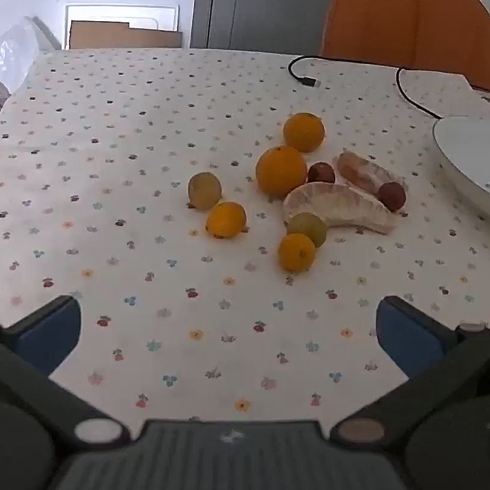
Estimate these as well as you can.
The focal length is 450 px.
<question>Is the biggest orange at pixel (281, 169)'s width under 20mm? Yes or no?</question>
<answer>no</answer>
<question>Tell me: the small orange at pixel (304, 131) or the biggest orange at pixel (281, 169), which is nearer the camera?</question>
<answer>biggest orange</answer>
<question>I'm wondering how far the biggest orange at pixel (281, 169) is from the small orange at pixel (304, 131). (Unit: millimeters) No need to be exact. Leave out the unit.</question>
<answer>83</answer>
